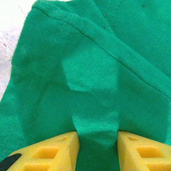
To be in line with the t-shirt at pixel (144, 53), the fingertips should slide 0.03 m right.
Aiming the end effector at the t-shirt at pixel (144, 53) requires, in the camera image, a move up.
